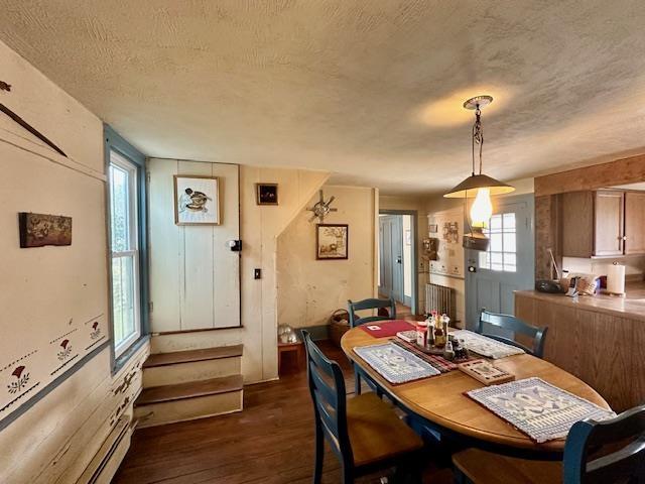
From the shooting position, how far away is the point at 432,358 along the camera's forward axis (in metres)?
1.54

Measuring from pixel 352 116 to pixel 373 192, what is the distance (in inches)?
101

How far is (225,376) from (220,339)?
35 centimetres

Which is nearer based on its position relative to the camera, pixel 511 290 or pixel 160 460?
pixel 160 460

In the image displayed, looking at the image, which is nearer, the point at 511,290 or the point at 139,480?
the point at 139,480

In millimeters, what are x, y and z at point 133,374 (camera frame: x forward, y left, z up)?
(2152, 1485, -1041)

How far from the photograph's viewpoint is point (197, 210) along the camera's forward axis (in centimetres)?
262

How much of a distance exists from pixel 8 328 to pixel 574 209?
4641mm

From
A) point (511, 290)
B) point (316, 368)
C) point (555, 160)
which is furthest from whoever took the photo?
point (511, 290)

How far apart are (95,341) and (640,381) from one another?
12.7 feet

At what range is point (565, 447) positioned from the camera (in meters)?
0.80

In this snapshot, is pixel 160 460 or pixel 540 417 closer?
pixel 540 417

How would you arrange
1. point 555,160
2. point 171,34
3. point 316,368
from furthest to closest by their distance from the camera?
point 555,160, point 316,368, point 171,34

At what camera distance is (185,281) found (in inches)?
103

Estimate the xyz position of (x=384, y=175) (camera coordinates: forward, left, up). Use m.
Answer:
(3.29, -0.74, 0.79)

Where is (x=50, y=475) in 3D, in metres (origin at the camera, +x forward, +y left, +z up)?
(1.22, 1.21, -1.04)

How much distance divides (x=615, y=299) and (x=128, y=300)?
451cm

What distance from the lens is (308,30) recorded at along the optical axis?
37.9 inches

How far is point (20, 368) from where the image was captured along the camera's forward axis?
1088mm

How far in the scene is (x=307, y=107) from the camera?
155 centimetres

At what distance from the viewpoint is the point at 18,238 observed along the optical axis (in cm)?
111

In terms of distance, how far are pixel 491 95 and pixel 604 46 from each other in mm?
420

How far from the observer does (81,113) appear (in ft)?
5.00
